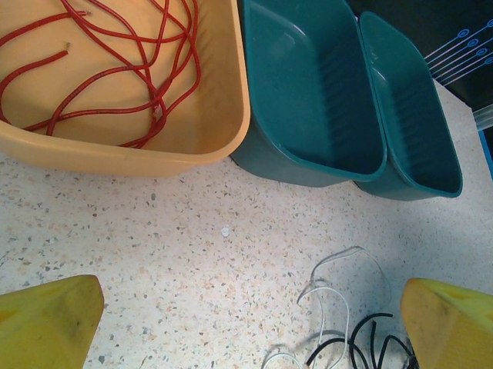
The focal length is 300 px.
Within the frame, could more equal-width items be lined up side by side to the left of the teal bin at (424, 169) than to its right? Answer: yes
Should someone behind the camera, looking the same way, grab the teal bin at (424, 169) with their right or left hand if they want to reach across their body? Answer: left
